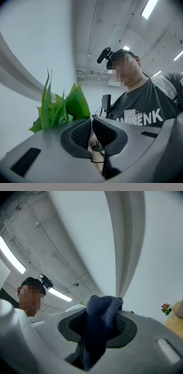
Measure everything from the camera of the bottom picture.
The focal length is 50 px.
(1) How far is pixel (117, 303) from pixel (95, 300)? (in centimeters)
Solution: 4.2
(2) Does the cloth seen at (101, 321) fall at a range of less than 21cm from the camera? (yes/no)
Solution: yes
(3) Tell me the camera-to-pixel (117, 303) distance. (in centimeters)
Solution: 8.8
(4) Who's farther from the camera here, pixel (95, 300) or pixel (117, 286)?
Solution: pixel (117, 286)
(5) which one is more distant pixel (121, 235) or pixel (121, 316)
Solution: pixel (121, 235)
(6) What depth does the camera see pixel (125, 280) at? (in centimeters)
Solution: 74.0
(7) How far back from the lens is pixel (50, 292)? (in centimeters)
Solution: 167.6
